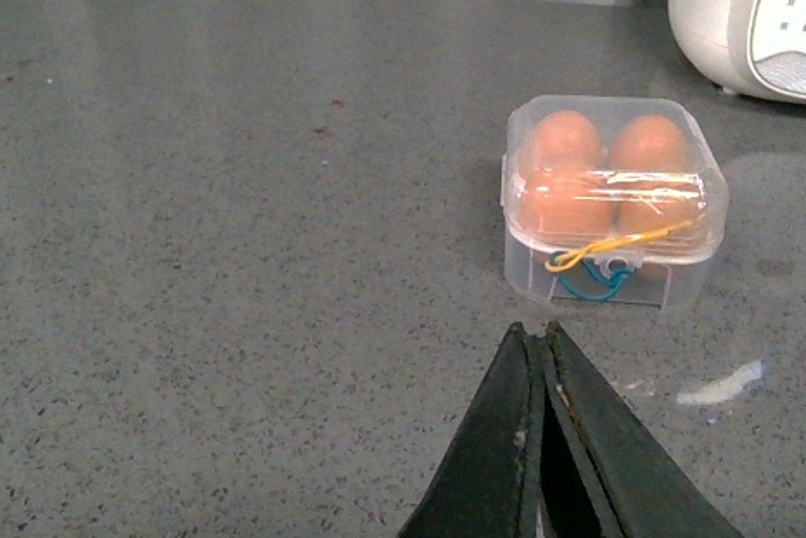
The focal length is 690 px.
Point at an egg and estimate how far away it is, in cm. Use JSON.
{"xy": [649, 144], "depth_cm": 34.2}
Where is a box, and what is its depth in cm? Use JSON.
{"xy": [614, 192], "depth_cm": 30.4}
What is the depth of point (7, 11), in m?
0.635
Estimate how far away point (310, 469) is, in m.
0.242
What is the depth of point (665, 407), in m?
0.275
